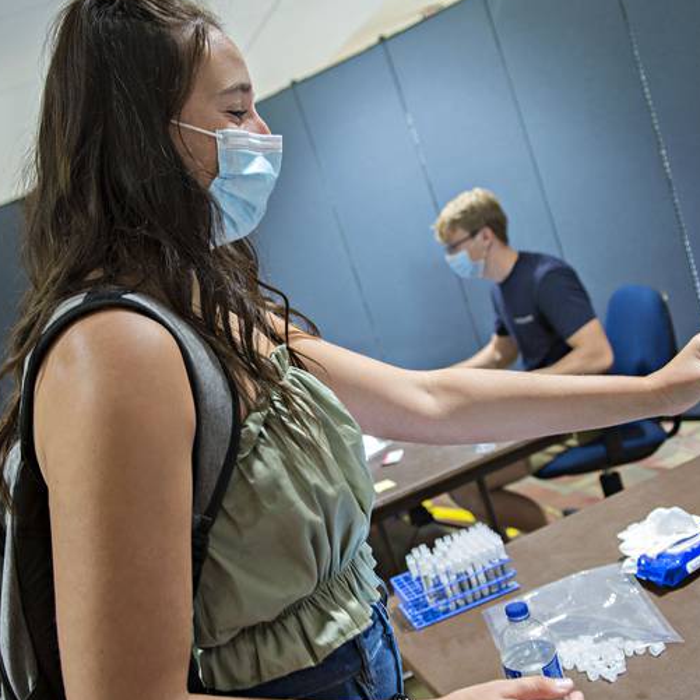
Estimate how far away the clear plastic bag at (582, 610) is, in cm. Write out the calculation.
Endpoints: (483, 614), (660, 610)
Real size ≈ 28.1 cm
Size in the image = √((660 - 483)² + (614 - 610)²) = 177 px
Focal length ≈ 770 px
Distance = focal length · real size / size in the image = 770 · 28.1 / 177 = 122.2 cm
